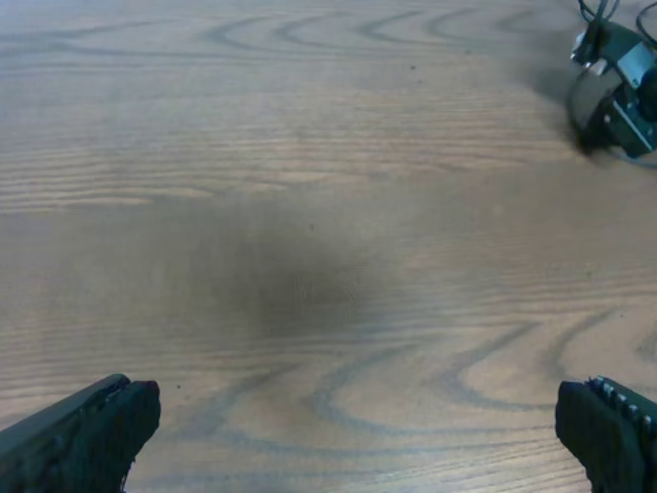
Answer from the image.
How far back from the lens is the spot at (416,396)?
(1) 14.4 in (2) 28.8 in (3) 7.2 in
1

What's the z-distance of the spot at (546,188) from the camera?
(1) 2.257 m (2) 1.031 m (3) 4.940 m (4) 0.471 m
4

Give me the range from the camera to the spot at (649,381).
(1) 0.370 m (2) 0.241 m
1

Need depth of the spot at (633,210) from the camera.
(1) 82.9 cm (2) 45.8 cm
2

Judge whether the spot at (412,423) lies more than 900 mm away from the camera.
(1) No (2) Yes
1

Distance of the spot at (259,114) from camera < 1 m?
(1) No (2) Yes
2

